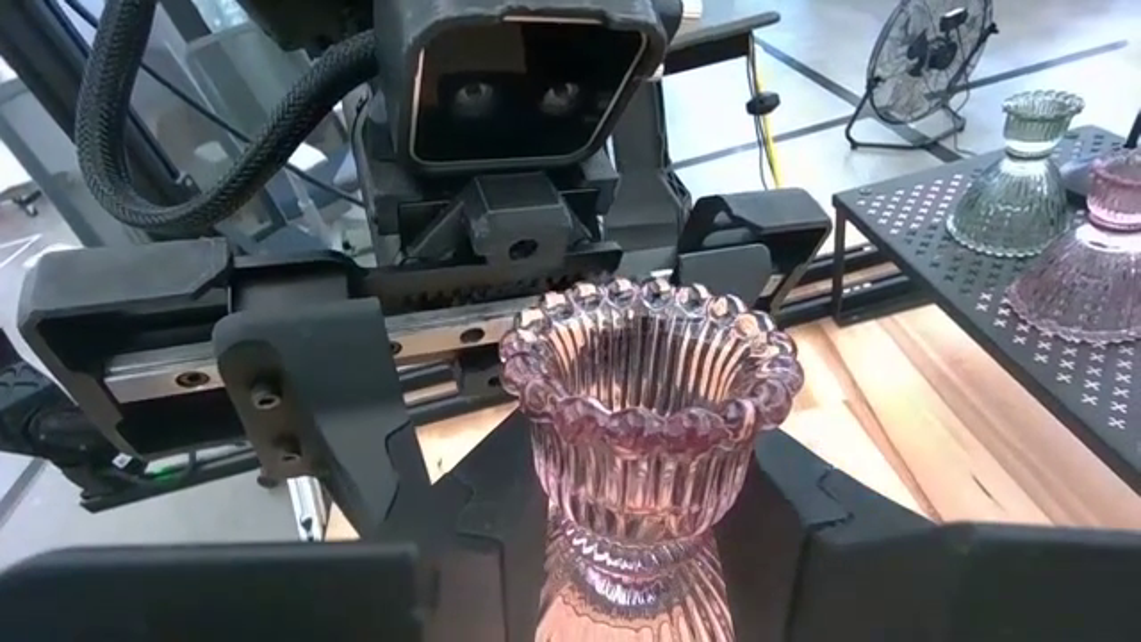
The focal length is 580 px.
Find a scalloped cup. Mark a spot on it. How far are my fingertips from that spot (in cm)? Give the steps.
Where the fingertips would meet: at (621, 422), depth ~ 10.9 cm
Scalloped cup: at (651, 371), depth ~ 8.8 cm
Ahead = object depth - fingertip depth = 8.8 - 10.9 = -2.1 cm
Right of the fingertips ~ 0.3 cm
Down from the fingertips ~ -1.1 cm
Distance = sqrt(ahead**2 + right**2 + down**2) = sqrt((-2.1)**2 + 0.3**2 + (-1.1)**2) = 2.4 cm
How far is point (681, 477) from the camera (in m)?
0.073
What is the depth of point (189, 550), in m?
0.035
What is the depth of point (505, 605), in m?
0.060
